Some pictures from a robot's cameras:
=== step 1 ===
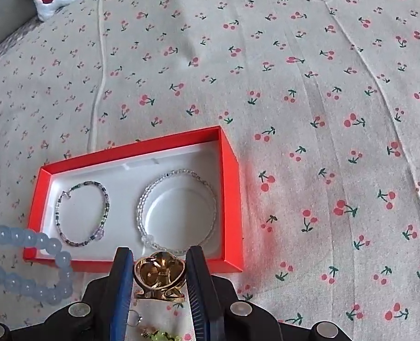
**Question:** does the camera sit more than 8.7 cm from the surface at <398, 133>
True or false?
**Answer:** true

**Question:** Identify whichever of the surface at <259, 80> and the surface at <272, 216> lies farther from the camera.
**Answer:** the surface at <259, 80>

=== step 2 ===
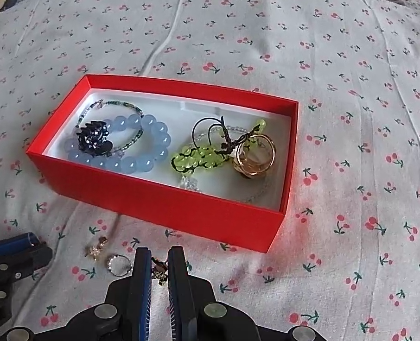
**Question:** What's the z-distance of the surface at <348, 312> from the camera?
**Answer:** 15 cm

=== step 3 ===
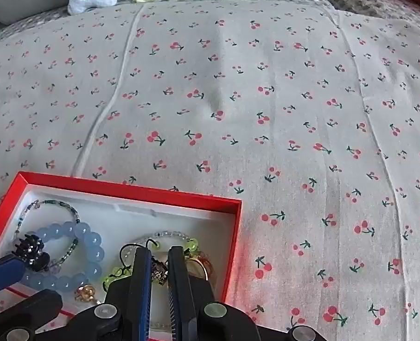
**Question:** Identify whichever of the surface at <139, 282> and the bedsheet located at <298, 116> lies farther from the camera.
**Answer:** the bedsheet located at <298, 116>

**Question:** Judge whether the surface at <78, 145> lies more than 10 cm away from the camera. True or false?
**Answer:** true

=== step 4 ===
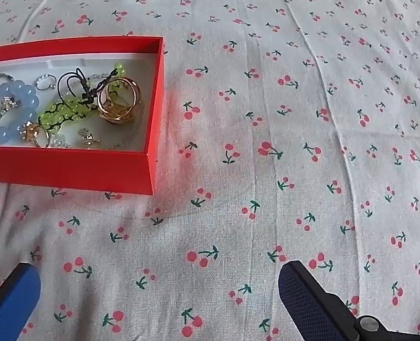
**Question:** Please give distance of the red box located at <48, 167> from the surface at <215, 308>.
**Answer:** 13 cm

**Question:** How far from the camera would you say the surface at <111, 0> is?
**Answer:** 25 cm

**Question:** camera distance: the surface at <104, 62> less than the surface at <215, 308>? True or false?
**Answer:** false

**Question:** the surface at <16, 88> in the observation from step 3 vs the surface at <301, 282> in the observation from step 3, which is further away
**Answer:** the surface at <16, 88> in the observation from step 3

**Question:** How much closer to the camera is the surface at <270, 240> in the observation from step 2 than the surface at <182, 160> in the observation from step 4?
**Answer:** 3 cm

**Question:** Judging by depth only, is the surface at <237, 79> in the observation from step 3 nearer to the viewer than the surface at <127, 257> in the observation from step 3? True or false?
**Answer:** false

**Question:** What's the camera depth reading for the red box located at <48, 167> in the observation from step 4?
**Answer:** 15 cm

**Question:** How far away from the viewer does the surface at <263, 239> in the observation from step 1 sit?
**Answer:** 21 cm

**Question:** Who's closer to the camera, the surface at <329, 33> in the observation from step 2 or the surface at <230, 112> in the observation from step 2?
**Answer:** the surface at <230, 112> in the observation from step 2

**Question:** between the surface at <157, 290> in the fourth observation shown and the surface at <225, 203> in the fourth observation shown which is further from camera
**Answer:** the surface at <225, 203> in the fourth observation shown

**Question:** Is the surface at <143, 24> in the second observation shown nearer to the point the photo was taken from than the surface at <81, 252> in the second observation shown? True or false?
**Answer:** false

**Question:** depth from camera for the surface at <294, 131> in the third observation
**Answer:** 27 cm

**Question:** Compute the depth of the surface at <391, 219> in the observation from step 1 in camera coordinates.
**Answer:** 17 cm

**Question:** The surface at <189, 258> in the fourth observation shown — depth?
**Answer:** 17 cm

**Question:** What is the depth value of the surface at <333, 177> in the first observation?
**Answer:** 20 cm

